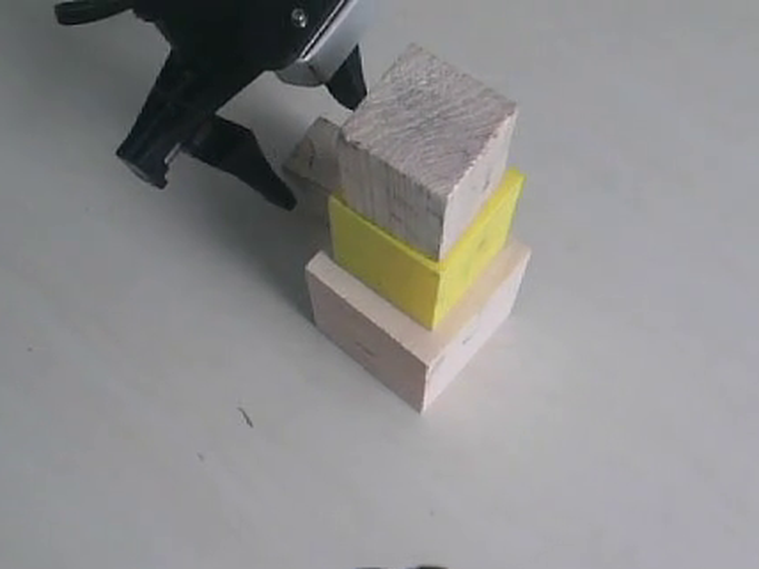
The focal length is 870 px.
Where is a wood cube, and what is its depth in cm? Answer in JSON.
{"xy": [424, 142], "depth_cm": 32.1}
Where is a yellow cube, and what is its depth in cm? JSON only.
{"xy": [421, 284], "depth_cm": 37.9}
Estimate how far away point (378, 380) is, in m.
0.494
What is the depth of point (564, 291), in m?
0.513
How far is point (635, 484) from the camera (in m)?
0.474
